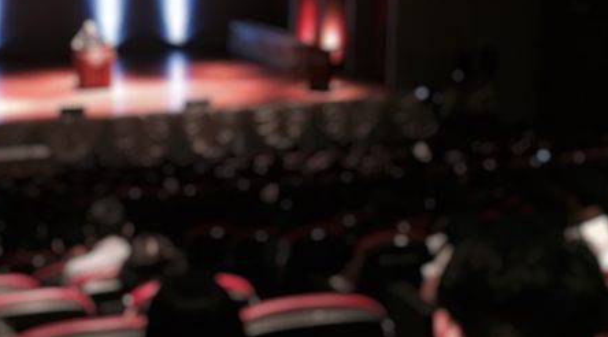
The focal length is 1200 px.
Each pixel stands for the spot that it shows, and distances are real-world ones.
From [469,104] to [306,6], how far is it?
394 centimetres

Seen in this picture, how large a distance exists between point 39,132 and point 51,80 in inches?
159

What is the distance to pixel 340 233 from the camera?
639 centimetres

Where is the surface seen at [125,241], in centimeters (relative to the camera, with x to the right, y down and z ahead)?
(-94, 38, 624)

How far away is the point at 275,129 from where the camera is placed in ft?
50.5

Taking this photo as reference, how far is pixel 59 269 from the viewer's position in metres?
6.31

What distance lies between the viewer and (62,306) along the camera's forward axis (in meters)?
4.01

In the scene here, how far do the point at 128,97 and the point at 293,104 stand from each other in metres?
2.42

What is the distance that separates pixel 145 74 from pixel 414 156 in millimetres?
7551

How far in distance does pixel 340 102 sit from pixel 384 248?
10269 mm

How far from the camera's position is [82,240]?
8426 mm

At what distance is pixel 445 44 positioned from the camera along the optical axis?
17.4m

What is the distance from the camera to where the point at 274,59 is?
19.4m

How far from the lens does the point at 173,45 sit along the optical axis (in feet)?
70.0

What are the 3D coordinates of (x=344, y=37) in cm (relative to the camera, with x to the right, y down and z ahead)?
(59, -195, 1817)

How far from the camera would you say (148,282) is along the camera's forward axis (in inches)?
191

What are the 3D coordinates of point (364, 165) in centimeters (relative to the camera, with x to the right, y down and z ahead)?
(58, -3, 1163)
